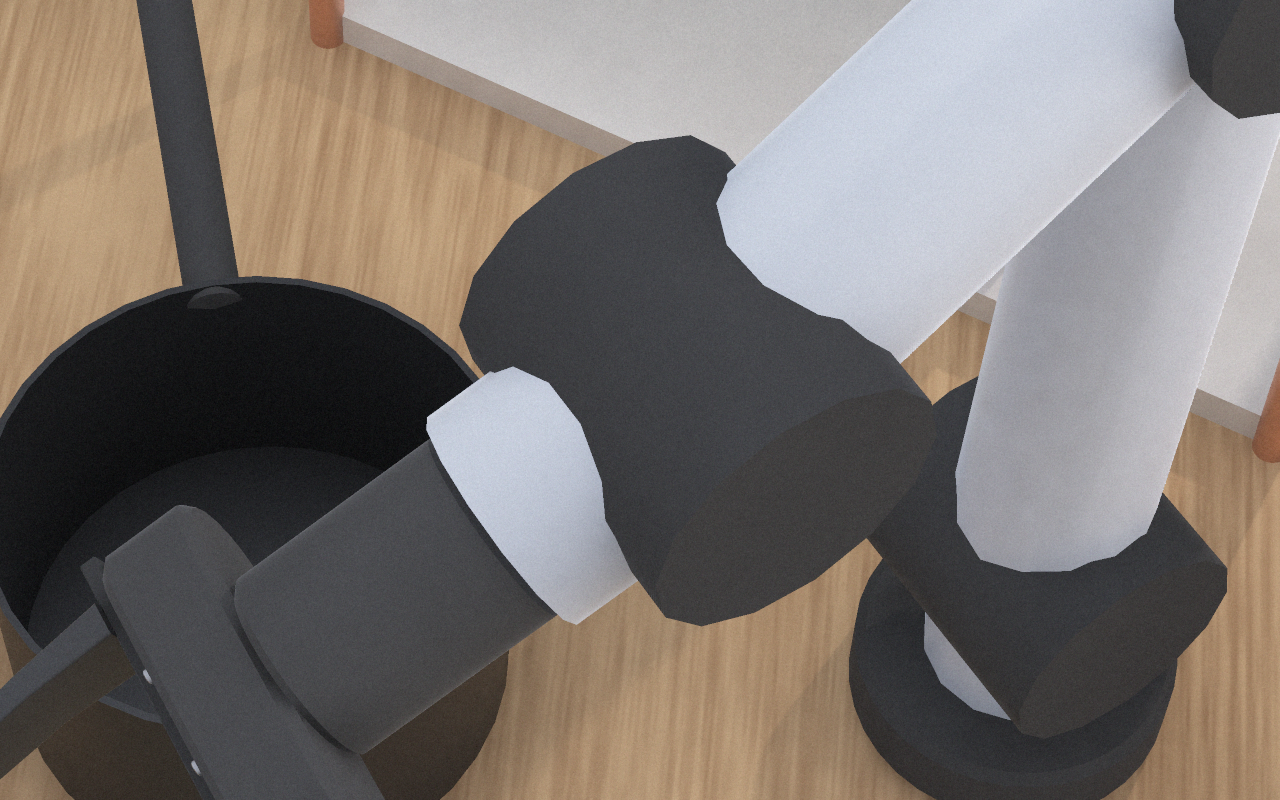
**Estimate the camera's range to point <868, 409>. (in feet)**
Depth: 3.2 feet.

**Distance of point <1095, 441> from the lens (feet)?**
Its depth is about 4.0 feet.

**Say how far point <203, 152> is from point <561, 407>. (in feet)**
I'd say 1.4 feet.

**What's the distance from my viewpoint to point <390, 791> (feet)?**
Looks like 4.4 feet.

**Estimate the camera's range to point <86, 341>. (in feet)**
Depth: 4.5 feet.

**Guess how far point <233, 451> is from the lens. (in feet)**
I'd say 4.8 feet.

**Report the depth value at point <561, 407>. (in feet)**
3.3 feet.

